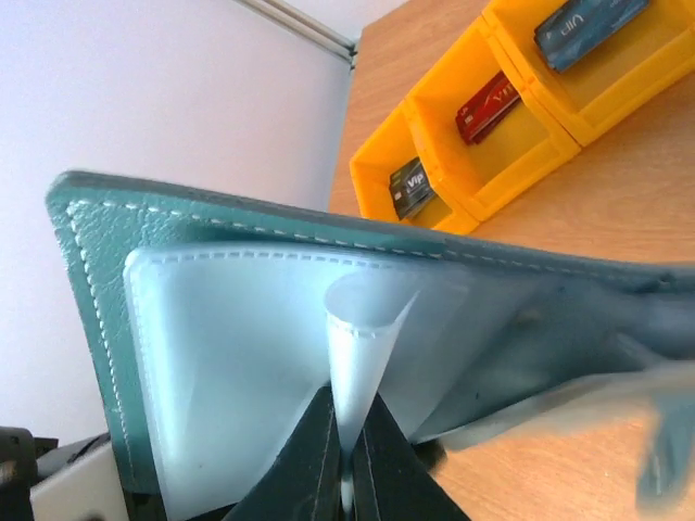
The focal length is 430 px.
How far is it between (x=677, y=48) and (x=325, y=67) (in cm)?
62.1

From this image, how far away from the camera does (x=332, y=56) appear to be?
83.7cm

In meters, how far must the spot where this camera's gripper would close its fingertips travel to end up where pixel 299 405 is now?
0.017

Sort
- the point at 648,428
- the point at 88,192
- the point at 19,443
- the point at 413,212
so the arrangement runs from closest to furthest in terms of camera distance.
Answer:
the point at 88,192, the point at 19,443, the point at 648,428, the point at 413,212

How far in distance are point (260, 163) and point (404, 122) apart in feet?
1.052

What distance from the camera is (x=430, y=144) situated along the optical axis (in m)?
0.468

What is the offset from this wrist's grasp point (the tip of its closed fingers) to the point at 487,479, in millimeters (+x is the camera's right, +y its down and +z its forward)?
(143, 190, 331)

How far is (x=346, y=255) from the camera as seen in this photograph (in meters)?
0.083

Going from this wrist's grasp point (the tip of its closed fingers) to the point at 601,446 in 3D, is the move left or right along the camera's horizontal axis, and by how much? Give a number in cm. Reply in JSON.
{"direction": "right", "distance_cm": 21.3}

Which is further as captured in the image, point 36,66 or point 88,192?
point 36,66

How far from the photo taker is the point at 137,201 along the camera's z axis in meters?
0.076

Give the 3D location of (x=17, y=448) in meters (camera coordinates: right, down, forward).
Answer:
(-0.129, 0.076, 0.167)

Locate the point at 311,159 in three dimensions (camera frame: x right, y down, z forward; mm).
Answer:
(-64, -189, 823)

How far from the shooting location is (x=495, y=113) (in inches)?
19.24

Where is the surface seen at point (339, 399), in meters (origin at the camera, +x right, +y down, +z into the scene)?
(-0.001, 0.026, 0.077)

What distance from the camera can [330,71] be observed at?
838 mm

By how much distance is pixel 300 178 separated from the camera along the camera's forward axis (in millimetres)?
813

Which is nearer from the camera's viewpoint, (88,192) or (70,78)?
(88,192)

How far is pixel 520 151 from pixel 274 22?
532 millimetres

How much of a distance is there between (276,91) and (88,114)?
310 mm

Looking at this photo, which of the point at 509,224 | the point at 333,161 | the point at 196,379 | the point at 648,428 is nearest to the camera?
the point at 196,379

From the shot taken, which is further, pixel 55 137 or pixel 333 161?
pixel 333 161

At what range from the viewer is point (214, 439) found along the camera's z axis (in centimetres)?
11.4

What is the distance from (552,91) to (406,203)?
22.3 cm

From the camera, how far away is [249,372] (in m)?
0.097

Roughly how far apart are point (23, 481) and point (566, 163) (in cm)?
46.6

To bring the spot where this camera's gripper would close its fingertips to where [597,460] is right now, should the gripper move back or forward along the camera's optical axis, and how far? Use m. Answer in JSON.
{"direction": "forward", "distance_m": 0.256}
